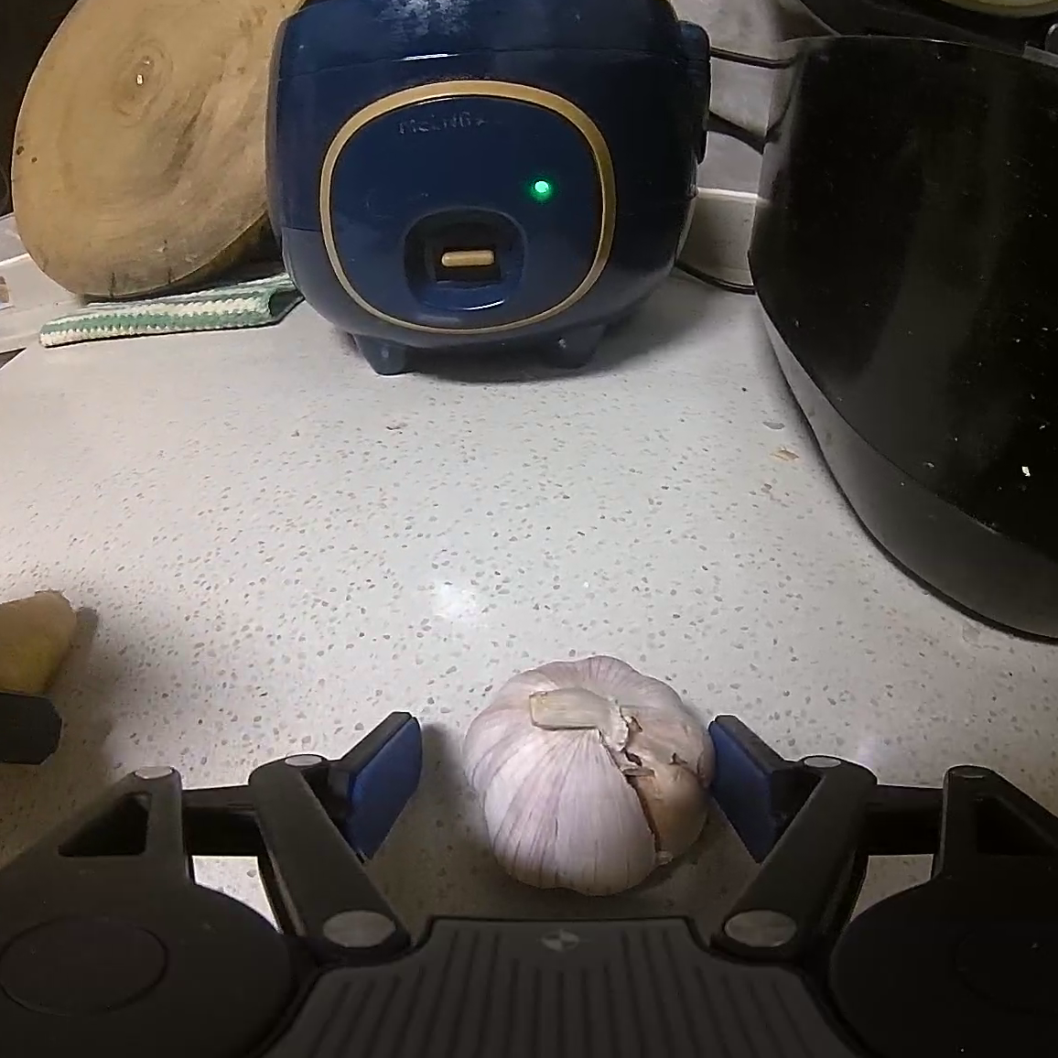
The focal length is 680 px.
Prompt: Treating the image as a 2D array with row 0 at the bottom, is the whole white garlic bulb in a lower-numbered row than the navy rice cooker? Format: JSON
Response: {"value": "yes"}

Prompt: Does the navy rice cooker fail to be nearer the camera than the whole white garlic bulb? Format: JSON
Response: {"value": "yes"}

